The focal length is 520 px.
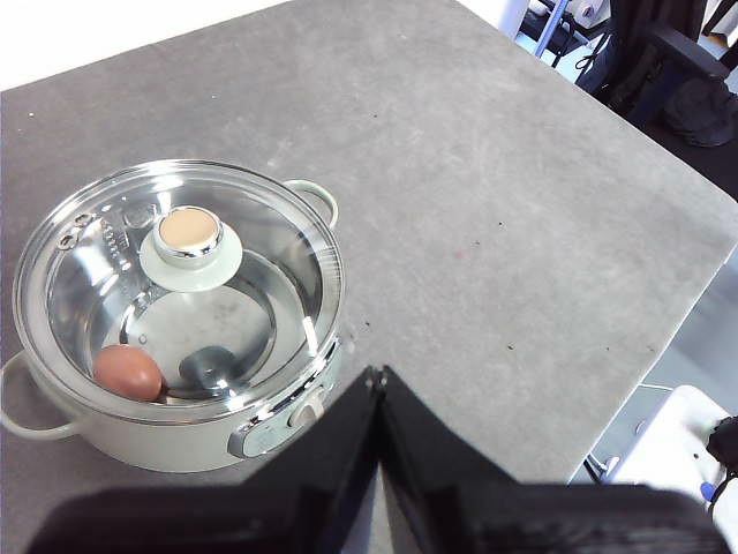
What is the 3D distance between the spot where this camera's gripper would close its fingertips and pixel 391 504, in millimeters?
33

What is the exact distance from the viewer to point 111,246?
443mm

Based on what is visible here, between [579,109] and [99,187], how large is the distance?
2.483 feet

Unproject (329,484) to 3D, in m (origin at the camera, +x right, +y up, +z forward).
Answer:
(-0.007, -0.030, 0.077)

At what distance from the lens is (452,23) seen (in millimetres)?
969

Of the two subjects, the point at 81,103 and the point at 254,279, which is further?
the point at 81,103

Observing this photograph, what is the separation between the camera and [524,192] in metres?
0.747

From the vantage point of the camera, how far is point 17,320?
364 mm

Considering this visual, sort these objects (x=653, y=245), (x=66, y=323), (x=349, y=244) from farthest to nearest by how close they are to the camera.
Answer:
1. (x=653, y=245)
2. (x=349, y=244)
3. (x=66, y=323)

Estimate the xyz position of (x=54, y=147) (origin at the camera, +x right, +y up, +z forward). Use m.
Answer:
(-0.382, 0.155, 0.623)

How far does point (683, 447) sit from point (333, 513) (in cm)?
64.1

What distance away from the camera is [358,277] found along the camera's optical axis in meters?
0.611

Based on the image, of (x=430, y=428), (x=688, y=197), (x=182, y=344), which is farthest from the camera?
(x=688, y=197)

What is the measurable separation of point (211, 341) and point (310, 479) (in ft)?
1.484

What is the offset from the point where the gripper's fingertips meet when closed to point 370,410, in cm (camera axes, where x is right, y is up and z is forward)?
(-0.1, 0.0, -2.6)

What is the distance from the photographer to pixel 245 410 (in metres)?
0.362

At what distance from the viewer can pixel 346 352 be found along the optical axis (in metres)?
0.554

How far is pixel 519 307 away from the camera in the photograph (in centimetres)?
63.2

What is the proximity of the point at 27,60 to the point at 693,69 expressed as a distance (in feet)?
4.256

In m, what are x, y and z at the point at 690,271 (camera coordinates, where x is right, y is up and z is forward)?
(0.428, 0.008, 0.721)

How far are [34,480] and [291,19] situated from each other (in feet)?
2.480

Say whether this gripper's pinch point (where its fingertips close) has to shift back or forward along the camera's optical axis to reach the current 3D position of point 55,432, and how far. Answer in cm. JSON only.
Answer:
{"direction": "forward", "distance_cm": 21.6}

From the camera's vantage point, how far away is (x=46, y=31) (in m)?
0.656

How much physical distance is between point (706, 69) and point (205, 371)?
49.71 inches

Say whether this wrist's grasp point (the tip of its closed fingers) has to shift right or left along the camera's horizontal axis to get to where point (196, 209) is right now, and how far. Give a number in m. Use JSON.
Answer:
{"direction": "left", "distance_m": 0.131}

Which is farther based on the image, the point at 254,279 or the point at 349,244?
the point at 349,244

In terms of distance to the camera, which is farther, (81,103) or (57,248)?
(81,103)
